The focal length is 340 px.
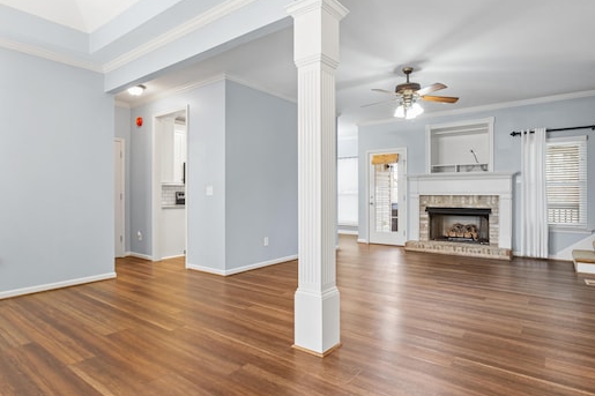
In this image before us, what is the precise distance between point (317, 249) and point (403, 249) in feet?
16.3

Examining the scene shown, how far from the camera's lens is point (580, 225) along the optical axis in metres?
5.60

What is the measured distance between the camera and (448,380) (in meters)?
2.02

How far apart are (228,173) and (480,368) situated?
357cm

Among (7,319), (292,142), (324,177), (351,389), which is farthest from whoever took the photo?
(292,142)

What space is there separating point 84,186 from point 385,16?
400 cm

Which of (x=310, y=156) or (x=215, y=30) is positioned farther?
(x=215, y=30)

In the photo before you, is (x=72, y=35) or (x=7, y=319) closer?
(x=7, y=319)

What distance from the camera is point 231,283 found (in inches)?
167

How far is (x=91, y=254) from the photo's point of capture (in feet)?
14.3

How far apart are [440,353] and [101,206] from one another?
4267 mm

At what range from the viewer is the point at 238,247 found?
4799 mm

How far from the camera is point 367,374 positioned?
2.09 metres

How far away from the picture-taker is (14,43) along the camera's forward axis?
367cm

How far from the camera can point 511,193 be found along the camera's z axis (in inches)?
238

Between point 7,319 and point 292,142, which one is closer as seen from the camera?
point 7,319

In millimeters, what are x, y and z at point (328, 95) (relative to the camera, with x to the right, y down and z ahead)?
(223, -736, 2448)

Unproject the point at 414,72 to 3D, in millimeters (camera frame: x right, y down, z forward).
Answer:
(1545, -1667, 4533)

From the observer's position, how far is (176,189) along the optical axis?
20.4ft

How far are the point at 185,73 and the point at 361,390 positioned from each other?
426 centimetres

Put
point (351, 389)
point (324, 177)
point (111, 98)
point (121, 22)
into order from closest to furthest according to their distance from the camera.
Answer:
point (351, 389)
point (324, 177)
point (121, 22)
point (111, 98)

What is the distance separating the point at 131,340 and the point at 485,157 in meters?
6.60

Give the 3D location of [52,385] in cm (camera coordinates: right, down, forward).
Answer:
(-141, 108, 197)
